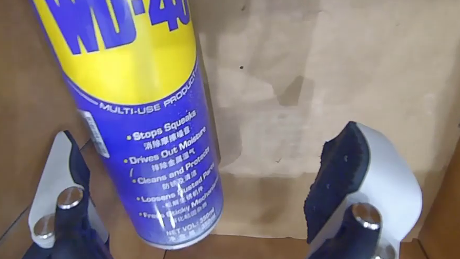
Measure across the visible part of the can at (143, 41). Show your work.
True size ~ 5.6 cm
Endpoints: (57, 59), (194, 32)
Size in the image = sqrt((194 - 57)**2 + (59 - 32)**2) = 140 px
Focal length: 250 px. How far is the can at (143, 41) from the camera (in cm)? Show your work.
Depth = focal length * true size / size in the image = 250 * 5.6 / 140 = 10.0 cm
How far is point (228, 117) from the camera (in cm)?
16.8
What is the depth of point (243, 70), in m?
0.151
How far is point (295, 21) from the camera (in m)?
0.132
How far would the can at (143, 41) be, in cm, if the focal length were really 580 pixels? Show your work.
Depth = focal length * true size / size in the image = 580 * 5.6 / 140 = 23.2 cm
